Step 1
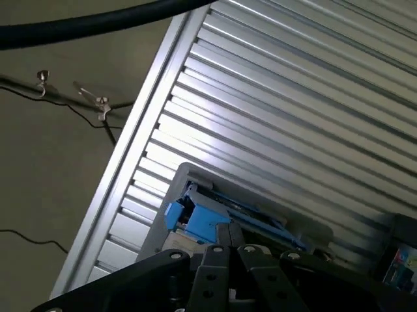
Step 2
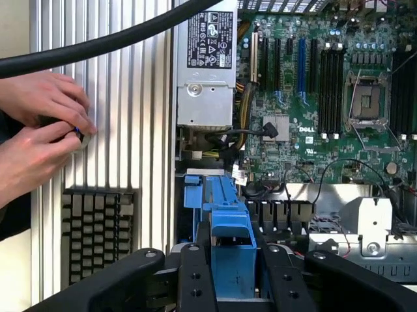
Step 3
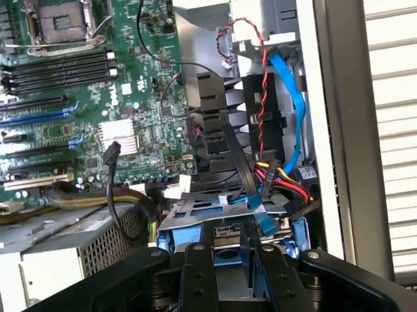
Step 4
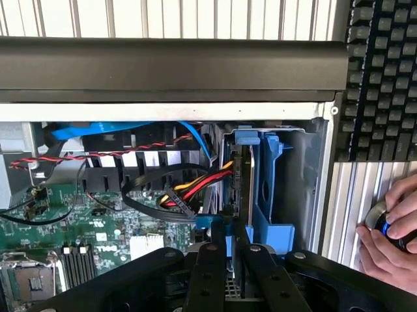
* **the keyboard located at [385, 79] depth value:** 30 centimeters
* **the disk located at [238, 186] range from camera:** 19 centimeters
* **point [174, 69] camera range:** 15 centimeters
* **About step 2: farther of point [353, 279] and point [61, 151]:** point [61, 151]
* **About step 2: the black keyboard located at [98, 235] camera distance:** 43 centimeters
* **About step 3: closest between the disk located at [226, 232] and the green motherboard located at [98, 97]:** the disk
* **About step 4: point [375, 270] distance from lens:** 37 centimeters
